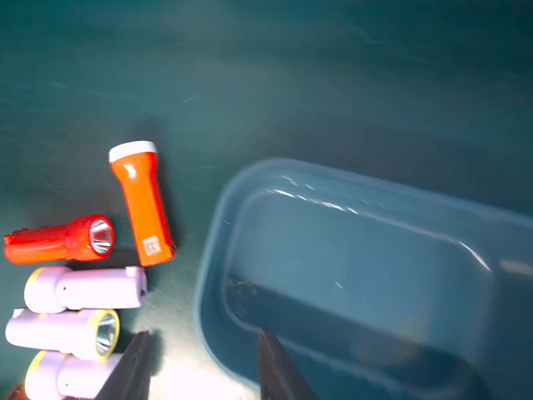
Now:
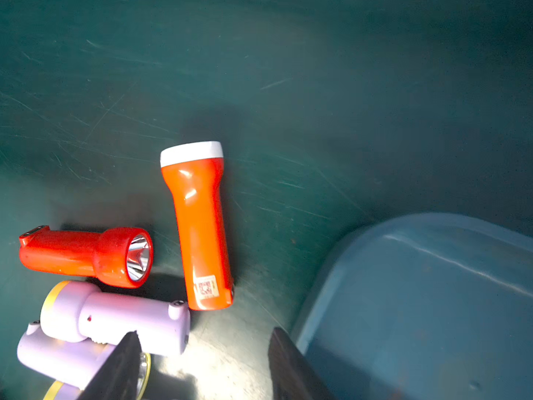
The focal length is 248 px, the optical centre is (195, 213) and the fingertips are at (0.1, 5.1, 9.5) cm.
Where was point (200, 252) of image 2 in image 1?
[144, 221]
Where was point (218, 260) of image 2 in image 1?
[159, 225]
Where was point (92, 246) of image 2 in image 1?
[64, 233]
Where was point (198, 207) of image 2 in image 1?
[139, 187]
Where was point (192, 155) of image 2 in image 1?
[132, 151]
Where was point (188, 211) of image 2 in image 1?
[132, 190]
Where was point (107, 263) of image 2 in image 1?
[76, 243]
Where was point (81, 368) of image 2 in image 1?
[61, 332]
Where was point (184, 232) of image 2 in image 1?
[132, 208]
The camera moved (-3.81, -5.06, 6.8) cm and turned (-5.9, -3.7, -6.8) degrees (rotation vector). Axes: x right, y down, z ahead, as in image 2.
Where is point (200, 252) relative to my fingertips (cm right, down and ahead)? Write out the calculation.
In image 1: (144, 221)
Lens distortion: small
With the camera's turn undone = (144, 221) rotated by (5.9, 3.7, 6.8) degrees = (161, 190)
Disparity in y = 190 - 252 = -62 px
Pixels from centre = 190 - 213 = -23 px
Depth = (focal length * move down - pixels from centre * move ahead) / disparity = (248 * (-5.06) - (-23) * 6.8) / (-62) = (-1254.88 - (-156.4)) / (-62) = -1098.48 / (-62) = 17.7 cm
Right of the camera ≈ 0.4 cm
Down from the camera ≈ 2.6 cm
From the fingertips = (right, down, depth) - fingertips = (0.4, 2.6, 17.7) - (0.1, 5.1, 9.5) = (0.3, -2.5, 8.2) cm
If I closed now, would that point be between the fingertips? no
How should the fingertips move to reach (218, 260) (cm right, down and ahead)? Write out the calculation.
In image 1: (159, 225)
Lens distortion: small
With the camera's turn undone = (159, 225) rotated by (5.9, 3.7, 6.8) degrees = (176, 196)
Disparity in y = 196 - 260 = -64 px
Pixels from centre = 196 - 213 = -17 px
Depth = (focal length * move down - pixels from centre * move ahead) / disparity = (248 * (-5.06) - (-17) * 6.8) / (-64) = (-1254.88 - (-115.6)) / (-64) = -1139.28 / (-64) = 17.8 cm
Right of the camera ≈ 1.7 cm
Down from the camera ≈ 3.1 cm
From the fingertips = (right, down, depth) - fingertips = (1.7, 3.1, 17.8) - (0.1, 5.1, 9.5) = (1.6, -2.0, 8.3) cm
If I closed now, would that point be between the fingertips? no
